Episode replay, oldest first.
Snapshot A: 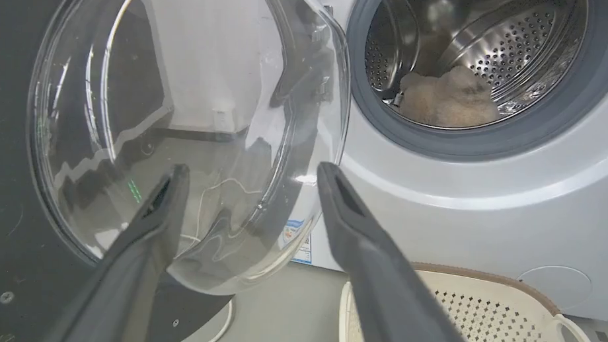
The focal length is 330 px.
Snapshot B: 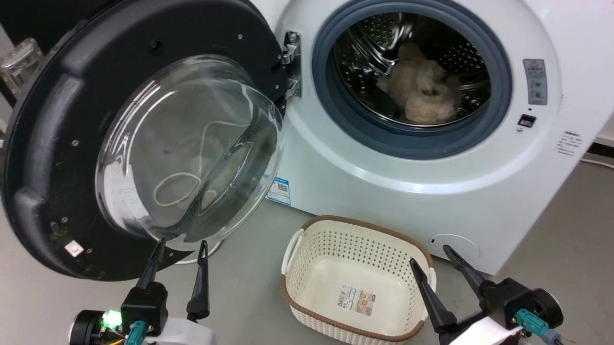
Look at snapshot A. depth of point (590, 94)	45.0 cm.
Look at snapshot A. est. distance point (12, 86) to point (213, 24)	14.0 cm.
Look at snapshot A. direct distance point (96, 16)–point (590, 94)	56.9 cm.
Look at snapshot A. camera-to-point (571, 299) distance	61.2 cm.
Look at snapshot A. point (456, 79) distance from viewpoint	62.3 cm.
